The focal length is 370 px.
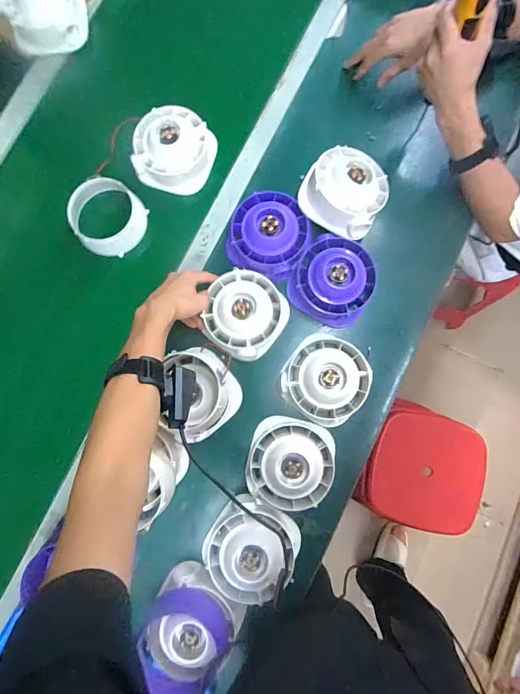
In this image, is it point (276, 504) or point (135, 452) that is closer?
point (135, 452)

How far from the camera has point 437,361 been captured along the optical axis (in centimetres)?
140.2

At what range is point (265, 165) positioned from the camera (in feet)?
2.180

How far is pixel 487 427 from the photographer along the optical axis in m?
1.354

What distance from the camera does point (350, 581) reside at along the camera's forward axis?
1232mm

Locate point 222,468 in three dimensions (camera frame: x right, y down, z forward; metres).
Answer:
(-0.062, 0.202, 0.616)

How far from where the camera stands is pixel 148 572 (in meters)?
0.574

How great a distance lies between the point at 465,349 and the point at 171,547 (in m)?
1.224

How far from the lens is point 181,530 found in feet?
1.965

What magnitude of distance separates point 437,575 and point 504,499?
36.3 cm

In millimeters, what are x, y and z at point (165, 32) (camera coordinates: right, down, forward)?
(-201, -670, 787)

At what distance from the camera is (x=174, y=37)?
2.614ft

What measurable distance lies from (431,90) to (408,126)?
0.481 feet

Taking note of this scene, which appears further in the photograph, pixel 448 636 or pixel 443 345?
pixel 443 345

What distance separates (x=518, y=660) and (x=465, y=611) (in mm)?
160

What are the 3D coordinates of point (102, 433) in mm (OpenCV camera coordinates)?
(-143, 79, 336)

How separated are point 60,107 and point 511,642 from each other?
180.4cm

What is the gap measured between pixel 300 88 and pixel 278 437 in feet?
2.074

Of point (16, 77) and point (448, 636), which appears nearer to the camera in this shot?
point (16, 77)

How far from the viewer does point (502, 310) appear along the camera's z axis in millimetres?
1310

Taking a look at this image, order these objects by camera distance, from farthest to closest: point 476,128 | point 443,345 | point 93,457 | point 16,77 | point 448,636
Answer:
point 443,345
point 448,636
point 16,77
point 476,128
point 93,457

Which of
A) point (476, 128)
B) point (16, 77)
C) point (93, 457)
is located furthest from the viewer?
point (16, 77)

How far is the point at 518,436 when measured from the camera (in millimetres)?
1337
